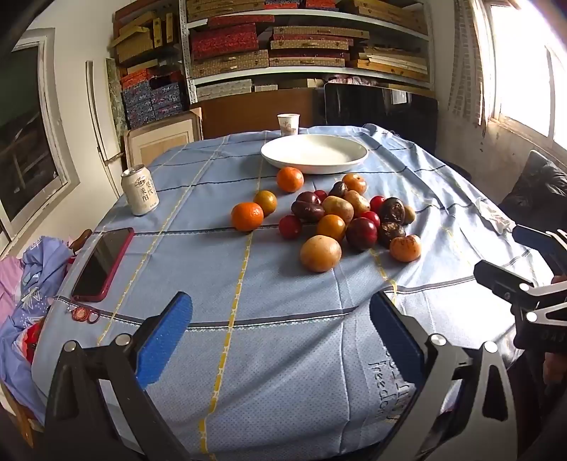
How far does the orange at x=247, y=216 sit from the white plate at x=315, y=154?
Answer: A straight line from the white plate at x=315, y=154 to the orange at x=247, y=216 would be 0.336 m long.
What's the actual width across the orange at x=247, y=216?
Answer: The real width of the orange at x=247, y=216 is roughly 0.045 m.
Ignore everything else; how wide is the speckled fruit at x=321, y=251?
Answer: In reality, the speckled fruit at x=321, y=251 is 0.044 m wide.
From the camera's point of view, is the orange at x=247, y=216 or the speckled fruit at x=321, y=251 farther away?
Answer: Of the pair the speckled fruit at x=321, y=251 and the orange at x=247, y=216, the one farther out is the orange.
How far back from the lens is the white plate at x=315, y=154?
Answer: Relative to the camera, the white plate at x=315, y=154 sits at a depth of 0.537 m.
